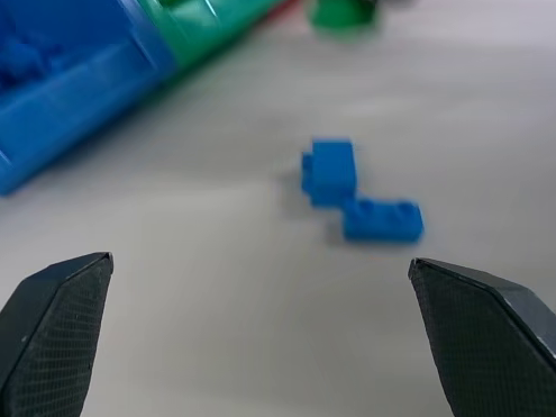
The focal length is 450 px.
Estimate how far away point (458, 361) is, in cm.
8.1
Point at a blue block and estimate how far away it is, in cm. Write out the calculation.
Position in the image: (370, 219)
Opposite edges: (343, 219), (423, 222)
Size in the image = √((423 - 343)² + (222 - 219)²) = 80 px
Physical size ≈ 3.2 cm
Depth = focal length · physical size / size in the image = 450 · 3.2 / 80 = 18.0 cm
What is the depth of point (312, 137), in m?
0.231
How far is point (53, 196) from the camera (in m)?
0.223
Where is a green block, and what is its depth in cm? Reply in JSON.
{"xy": [200, 10], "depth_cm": 27.2}
